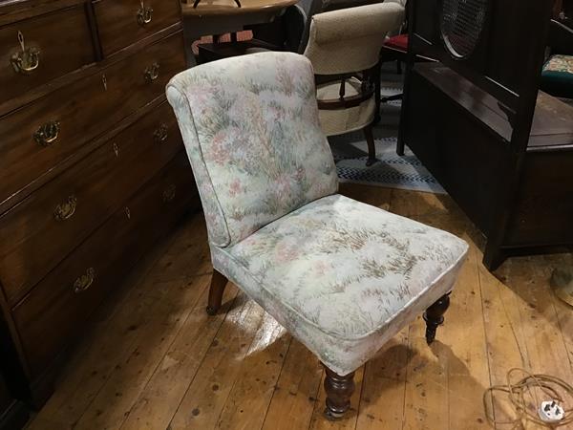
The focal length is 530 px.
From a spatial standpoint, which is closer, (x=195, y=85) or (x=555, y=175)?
(x=195, y=85)

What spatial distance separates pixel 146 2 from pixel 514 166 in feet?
4.27

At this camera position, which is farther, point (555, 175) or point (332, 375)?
point (555, 175)

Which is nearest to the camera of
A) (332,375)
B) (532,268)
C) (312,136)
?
(332,375)

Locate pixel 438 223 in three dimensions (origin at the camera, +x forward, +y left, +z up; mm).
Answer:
(2283, -656, -35)

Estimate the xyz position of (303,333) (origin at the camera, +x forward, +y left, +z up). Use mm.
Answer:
(1300, -41, -289)

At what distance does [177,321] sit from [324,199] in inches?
25.6

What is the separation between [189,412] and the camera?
147 centimetres

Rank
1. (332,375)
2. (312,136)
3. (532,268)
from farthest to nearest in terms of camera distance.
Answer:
(532,268), (312,136), (332,375)

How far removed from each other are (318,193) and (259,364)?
553 millimetres

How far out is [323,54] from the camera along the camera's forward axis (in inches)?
87.9

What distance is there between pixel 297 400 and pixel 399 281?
0.48 m

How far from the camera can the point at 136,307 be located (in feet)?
6.07

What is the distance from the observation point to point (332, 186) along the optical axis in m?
1.68

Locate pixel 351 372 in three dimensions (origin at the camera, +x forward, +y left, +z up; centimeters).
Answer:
(129, -16, -38)

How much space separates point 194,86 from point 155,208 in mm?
672

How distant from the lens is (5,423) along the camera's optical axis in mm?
1363

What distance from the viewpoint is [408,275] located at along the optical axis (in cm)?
132

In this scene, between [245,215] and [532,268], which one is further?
[532,268]

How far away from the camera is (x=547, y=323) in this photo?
1.76 meters

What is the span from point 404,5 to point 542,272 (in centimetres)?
187

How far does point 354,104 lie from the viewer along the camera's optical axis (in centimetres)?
246

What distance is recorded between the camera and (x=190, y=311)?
183 cm
